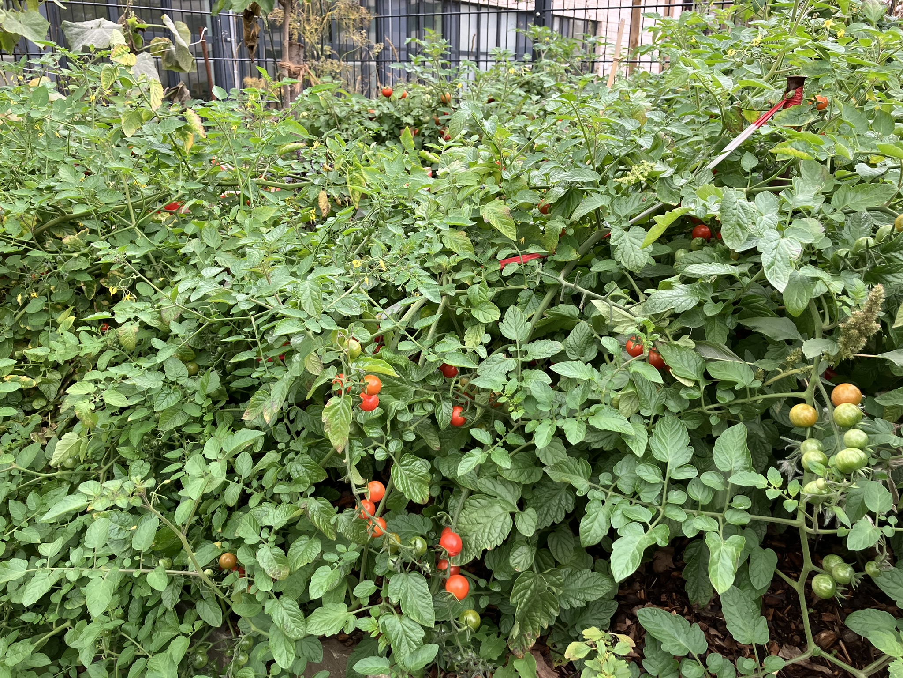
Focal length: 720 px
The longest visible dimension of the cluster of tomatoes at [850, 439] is 11.6 cm.
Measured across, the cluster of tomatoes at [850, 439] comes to 7.6 cm.
